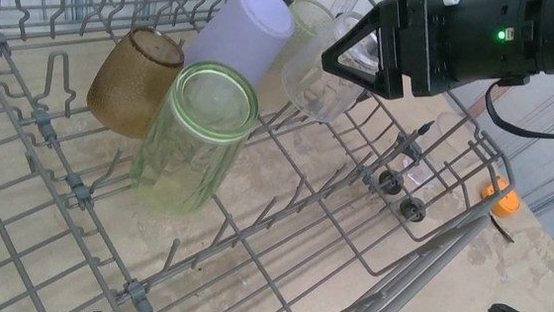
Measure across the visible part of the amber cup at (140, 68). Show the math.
Actual span ≈ 9.5 cm
Edges: (109, 127), (160, 33)
Apparent span = √((160 - 109)² + (127 - 33)²) = 107 px
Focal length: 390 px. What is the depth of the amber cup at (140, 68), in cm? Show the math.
Distance from the camera = focal length · actual span / apparent span = 390 · 9.5 / 107 = 34.6 cm
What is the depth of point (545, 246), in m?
0.634
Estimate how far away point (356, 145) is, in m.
0.568
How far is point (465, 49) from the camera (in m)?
0.253
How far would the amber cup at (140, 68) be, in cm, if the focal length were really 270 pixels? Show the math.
Distance from the camera = focal length · actual span / apparent span = 270 · 9.5 / 107 = 24.0 cm
